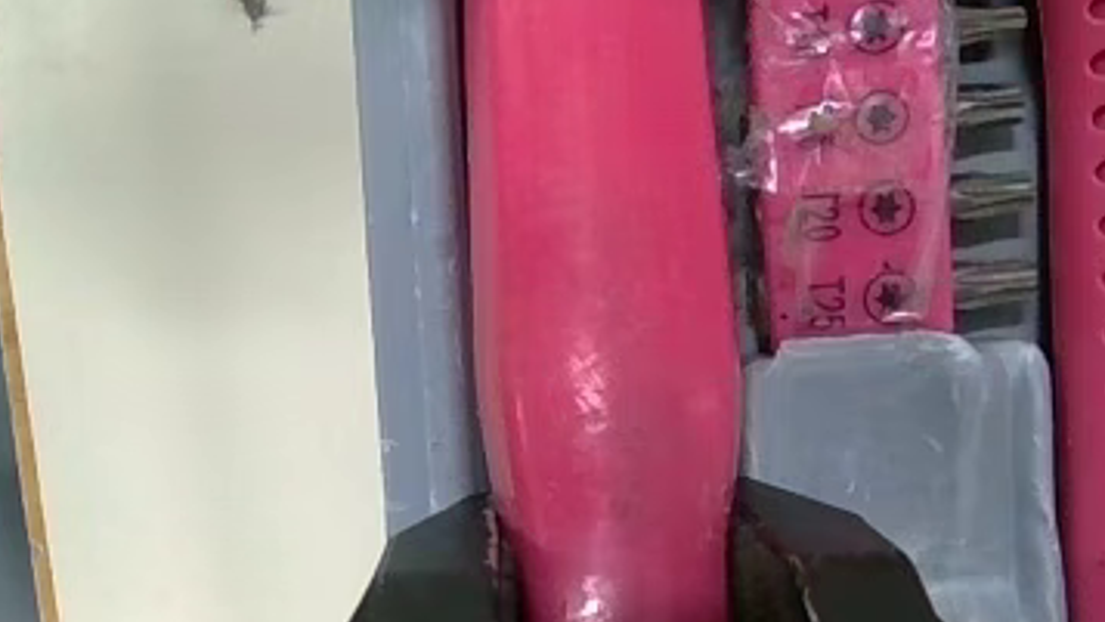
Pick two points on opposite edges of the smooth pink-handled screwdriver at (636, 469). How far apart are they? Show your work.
True size ≈ 1.9 cm
Edges: (492, 478), (736, 463)
Size in pixels = √((736 - 492)² + (478 - 463)²) = 244 px
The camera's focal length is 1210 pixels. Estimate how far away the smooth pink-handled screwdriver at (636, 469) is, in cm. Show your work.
Depth = focal length × true size / size in pixels = 1210 × 1.9 / 244 = 9.4 cm
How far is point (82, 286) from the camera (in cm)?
12.6
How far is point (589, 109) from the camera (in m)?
0.09
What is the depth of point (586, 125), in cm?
9.1
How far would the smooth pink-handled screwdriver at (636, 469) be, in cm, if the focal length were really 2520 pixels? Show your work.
Depth = focal length × true size / size in pixels = 2520 × 1.9 / 244 = 19.6 cm
